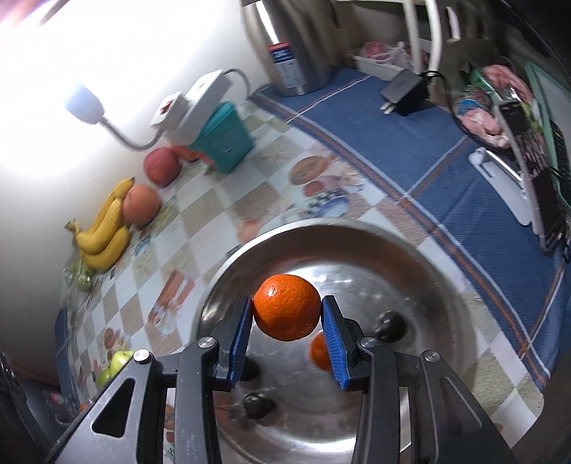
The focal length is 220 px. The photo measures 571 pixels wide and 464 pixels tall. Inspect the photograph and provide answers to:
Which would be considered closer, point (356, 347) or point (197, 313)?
point (356, 347)

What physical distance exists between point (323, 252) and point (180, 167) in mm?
331

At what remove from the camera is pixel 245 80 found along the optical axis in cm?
33.4

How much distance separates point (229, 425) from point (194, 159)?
403mm

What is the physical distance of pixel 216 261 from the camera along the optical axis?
25.0 centimetres

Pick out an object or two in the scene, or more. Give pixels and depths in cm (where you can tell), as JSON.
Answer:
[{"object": "kettle", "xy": [300, 43]}, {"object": "cloth", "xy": [410, 135], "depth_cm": 22.6}, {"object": "bowl", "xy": [357, 246], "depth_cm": 18.2}]

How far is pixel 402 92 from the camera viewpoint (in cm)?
21.2

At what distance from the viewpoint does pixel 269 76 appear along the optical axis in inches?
13.25

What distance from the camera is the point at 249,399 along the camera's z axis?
0.160m

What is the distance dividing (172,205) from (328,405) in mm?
358

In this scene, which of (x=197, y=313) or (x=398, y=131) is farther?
(x=398, y=131)

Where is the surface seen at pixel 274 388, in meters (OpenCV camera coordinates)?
(-0.009, 0.133, 0.174)

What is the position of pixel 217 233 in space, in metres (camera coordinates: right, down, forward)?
(-0.084, -0.016, 0.266)

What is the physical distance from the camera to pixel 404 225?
19.0 cm

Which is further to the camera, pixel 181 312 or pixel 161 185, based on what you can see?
pixel 161 185

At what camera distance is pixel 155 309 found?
26.1 cm

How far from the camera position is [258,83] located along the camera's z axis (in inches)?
15.42

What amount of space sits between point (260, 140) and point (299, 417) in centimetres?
36.4
